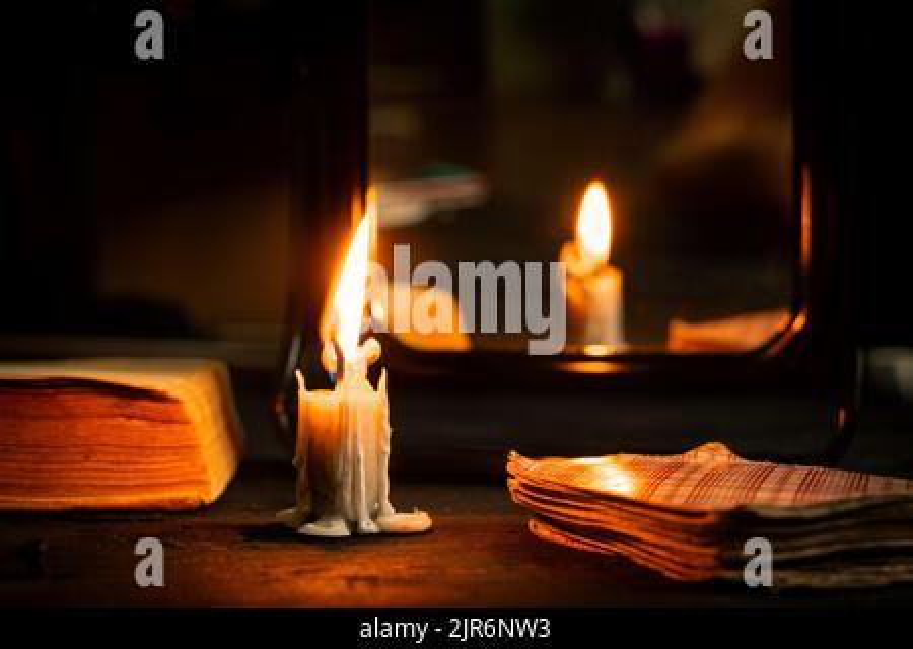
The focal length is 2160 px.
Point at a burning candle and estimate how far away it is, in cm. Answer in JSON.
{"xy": [347, 426], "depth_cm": 56.6}
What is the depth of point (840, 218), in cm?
65.6
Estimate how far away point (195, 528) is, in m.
0.59
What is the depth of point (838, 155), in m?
0.66
